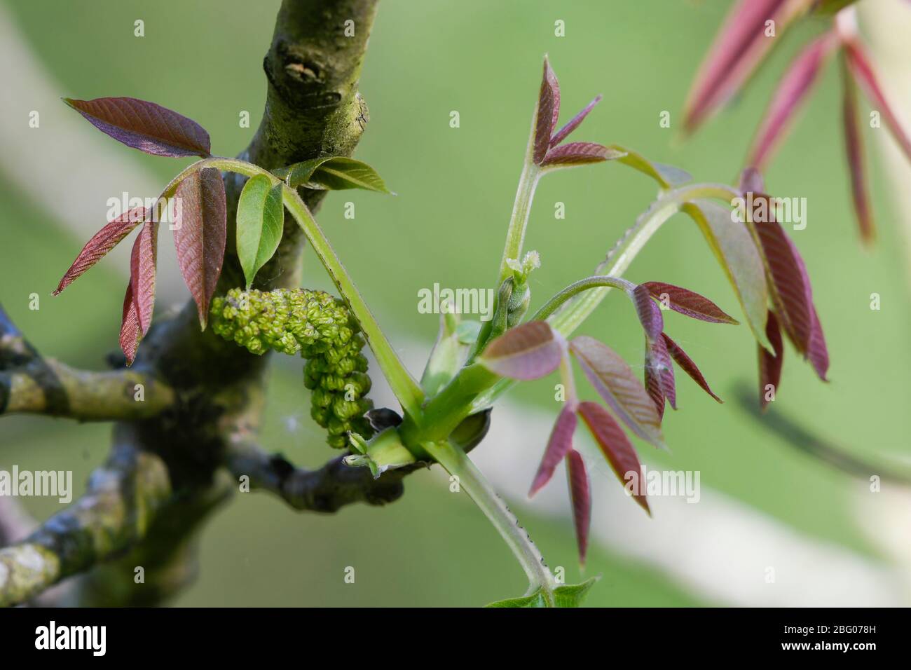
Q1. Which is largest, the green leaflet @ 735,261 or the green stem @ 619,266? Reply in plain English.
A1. Looks like the green stem.

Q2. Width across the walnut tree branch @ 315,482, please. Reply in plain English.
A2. Approximately 1.0 cm.

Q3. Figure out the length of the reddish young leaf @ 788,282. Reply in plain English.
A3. I'd say 4.4 cm.

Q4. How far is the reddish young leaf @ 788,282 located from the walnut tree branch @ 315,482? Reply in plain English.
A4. ~11.8 cm

